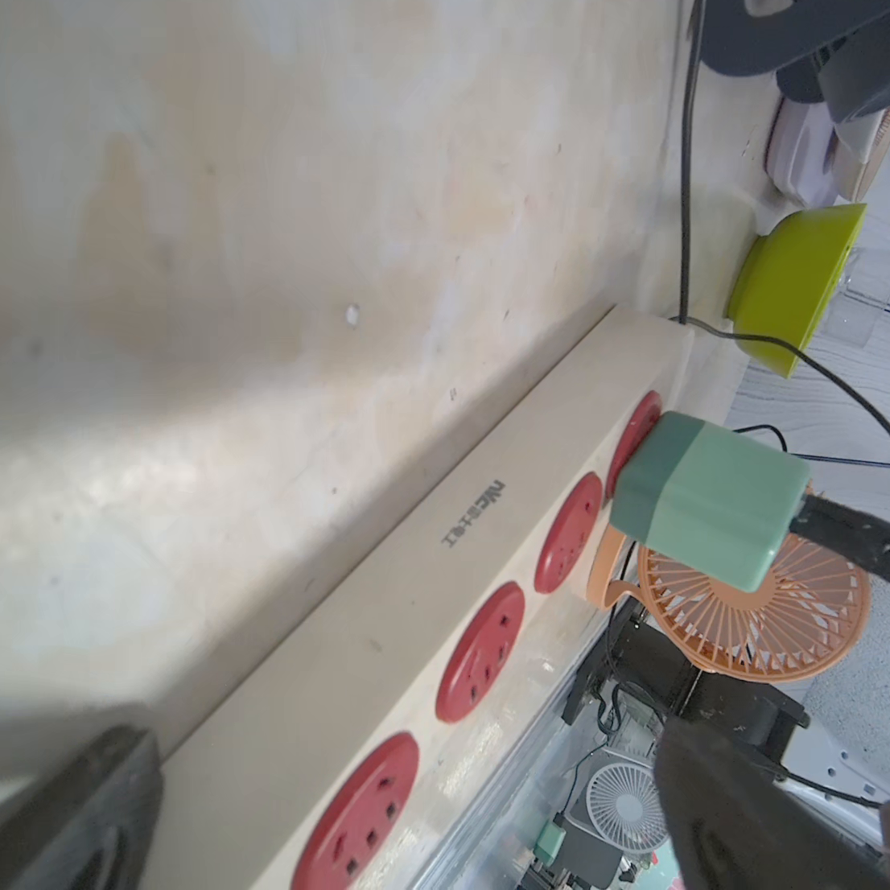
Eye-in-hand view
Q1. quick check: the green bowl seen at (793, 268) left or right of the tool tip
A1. right

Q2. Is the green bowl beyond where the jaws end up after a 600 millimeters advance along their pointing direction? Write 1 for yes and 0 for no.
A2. 0

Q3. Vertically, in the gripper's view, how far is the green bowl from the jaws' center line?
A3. up 19 millimeters

